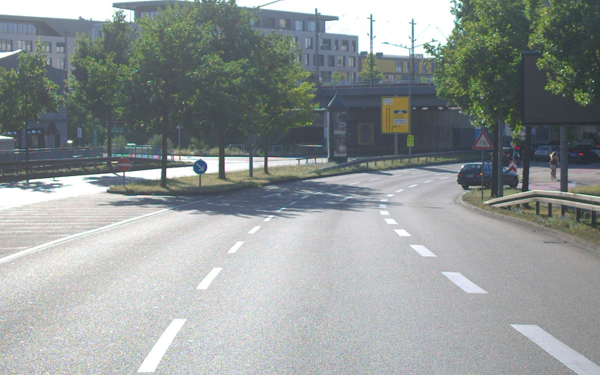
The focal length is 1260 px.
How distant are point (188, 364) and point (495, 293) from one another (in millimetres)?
6439

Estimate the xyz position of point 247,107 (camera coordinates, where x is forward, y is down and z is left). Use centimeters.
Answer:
(6250, -392, 261)

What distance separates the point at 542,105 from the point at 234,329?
26.5 metres

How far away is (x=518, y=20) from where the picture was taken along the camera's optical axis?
40.0 m

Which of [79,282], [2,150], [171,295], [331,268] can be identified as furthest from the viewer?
[2,150]

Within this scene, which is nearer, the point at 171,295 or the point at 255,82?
the point at 171,295

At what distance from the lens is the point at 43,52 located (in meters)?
65.8

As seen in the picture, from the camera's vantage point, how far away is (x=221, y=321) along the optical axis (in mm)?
12124

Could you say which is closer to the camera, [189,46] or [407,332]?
[407,332]

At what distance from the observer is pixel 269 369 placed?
9455 millimetres

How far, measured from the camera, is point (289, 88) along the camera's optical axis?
212 feet

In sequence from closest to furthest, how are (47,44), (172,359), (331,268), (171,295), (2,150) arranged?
1. (172,359)
2. (171,295)
3. (331,268)
4. (47,44)
5. (2,150)

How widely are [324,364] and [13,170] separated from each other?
62280mm

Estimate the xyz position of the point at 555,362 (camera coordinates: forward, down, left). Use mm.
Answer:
(10004, 1383, -2032)

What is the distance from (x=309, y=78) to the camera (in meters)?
75.4

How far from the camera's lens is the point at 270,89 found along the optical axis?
210 ft

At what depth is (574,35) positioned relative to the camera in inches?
1098

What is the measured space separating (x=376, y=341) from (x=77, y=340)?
257 cm

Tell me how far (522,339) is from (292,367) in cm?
270

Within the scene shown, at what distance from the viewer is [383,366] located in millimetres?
9581

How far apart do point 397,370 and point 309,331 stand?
2265 mm

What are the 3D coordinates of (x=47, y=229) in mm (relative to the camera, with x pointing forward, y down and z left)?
(26583, 869, 5324)

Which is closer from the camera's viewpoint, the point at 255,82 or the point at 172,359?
the point at 172,359
